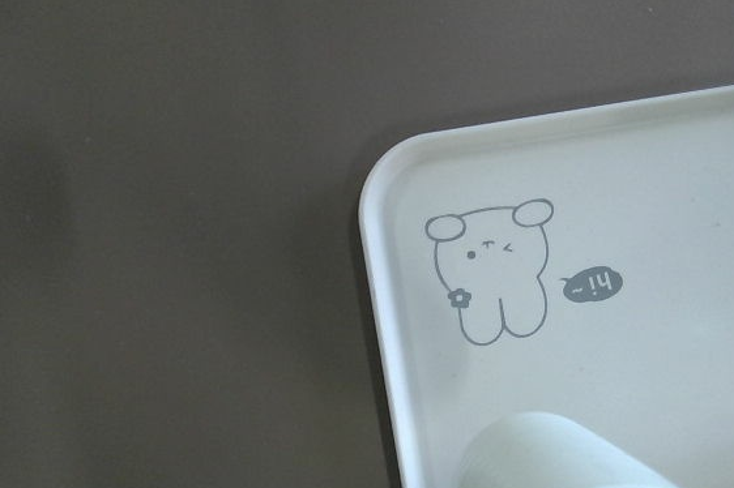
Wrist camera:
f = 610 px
**How wide do my fingers need to spread to hold the bunny drawing? Report lengths in inches. Roughly is fine.**
It's about 2 inches across.

**So how far away from us is the bunny drawing in this picture? Report lengths in inches. Roughly is fine.**
That's 11 inches.

